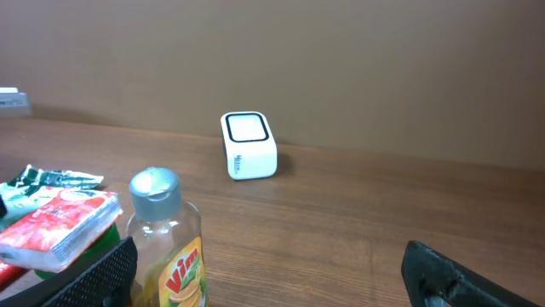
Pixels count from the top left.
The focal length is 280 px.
### Along the gripper's pointing direction, how far is the fingertip plane from the bottle at pixel (x=163, y=226)? In centimeters, please. Just the number.
7.6

### What lateral correction lines the TCP up with the bottle at pixel (x=163, y=226)? In centimeters, please.
left: 7.1

